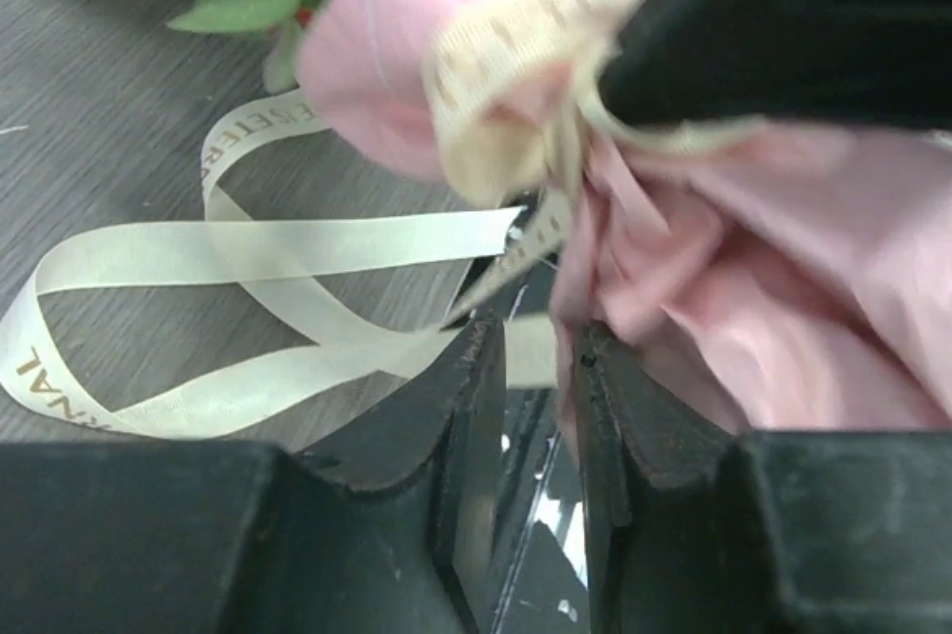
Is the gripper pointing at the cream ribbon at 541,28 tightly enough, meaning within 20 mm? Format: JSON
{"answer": false}
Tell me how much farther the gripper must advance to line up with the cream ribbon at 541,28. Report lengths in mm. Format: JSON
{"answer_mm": 34}
